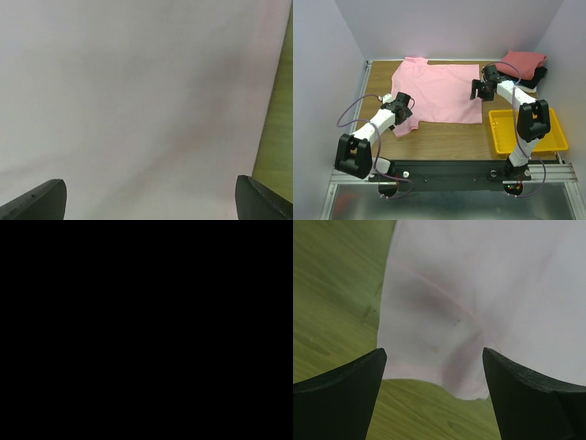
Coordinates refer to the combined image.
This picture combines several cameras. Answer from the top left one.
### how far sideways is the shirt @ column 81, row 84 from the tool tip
left: 4.9 cm

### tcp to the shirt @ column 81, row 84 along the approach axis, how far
10.0 cm

